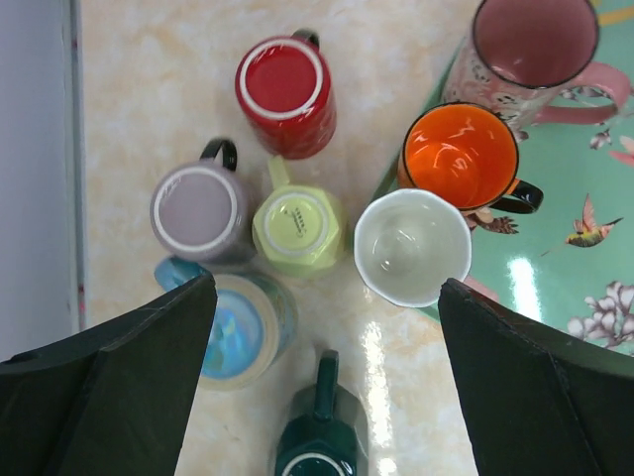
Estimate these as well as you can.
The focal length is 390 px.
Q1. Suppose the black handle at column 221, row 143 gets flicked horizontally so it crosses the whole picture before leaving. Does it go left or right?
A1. right

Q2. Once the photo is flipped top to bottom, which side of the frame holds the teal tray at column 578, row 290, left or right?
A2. right

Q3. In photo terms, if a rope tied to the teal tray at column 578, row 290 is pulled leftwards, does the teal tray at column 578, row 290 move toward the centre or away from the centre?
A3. toward the centre

